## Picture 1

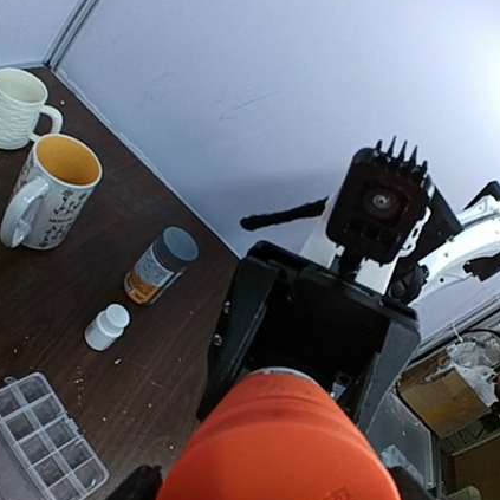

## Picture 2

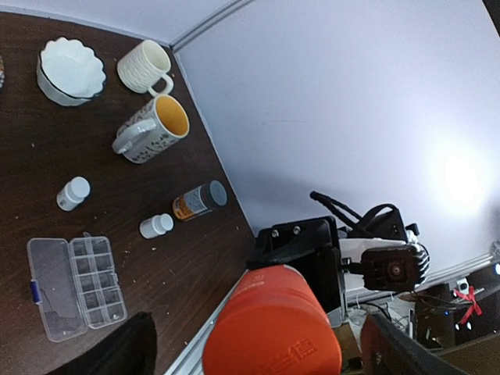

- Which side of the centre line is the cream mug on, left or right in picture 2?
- Left.
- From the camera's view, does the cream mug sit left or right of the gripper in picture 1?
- Left.
